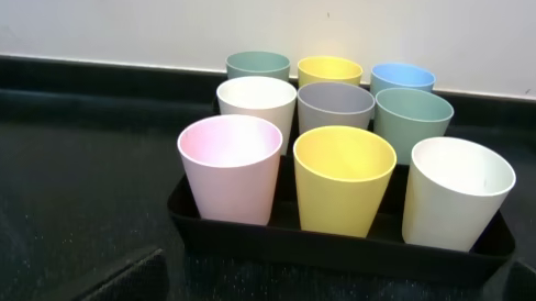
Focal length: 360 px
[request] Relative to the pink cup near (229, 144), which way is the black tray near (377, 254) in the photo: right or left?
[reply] right
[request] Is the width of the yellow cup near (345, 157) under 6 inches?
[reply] yep
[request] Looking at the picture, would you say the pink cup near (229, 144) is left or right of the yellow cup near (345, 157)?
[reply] left
